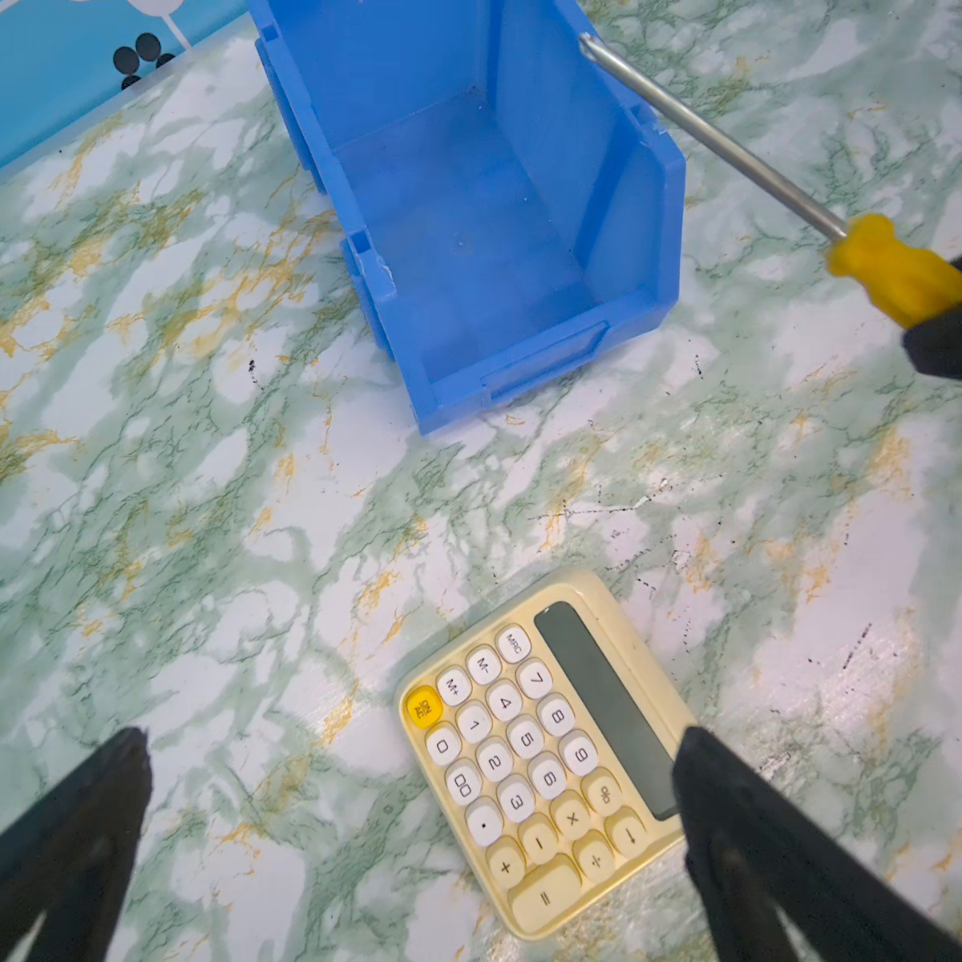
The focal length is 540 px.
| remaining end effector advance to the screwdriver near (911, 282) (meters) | 0.089 |
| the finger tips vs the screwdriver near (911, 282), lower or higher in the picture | lower |
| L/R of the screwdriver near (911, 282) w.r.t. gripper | right |
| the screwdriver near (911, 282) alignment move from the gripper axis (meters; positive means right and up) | (0.142, 0.059) |
